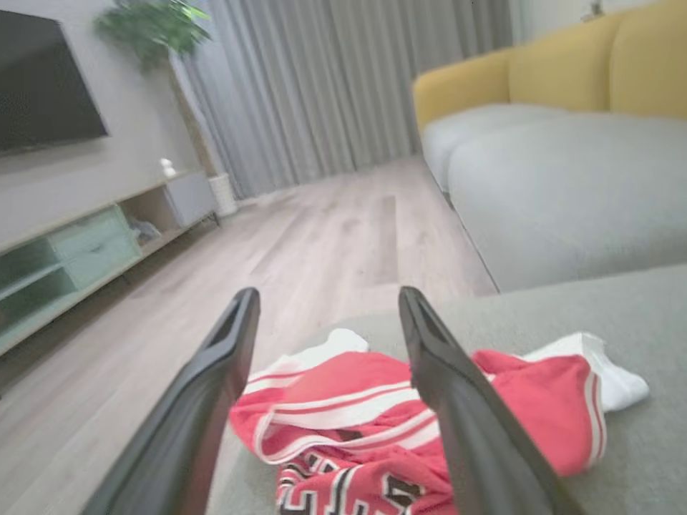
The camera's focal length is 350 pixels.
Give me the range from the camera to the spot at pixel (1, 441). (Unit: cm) ~97.4 centimetres
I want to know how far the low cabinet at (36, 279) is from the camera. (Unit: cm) ~144.0 centimetres
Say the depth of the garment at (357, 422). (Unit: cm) ~23.7 centimetres
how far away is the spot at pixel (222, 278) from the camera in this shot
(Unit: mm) ~1753 millimetres
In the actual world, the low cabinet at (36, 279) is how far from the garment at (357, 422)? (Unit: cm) ~181.6 centimetres
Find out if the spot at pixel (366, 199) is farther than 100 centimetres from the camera yep
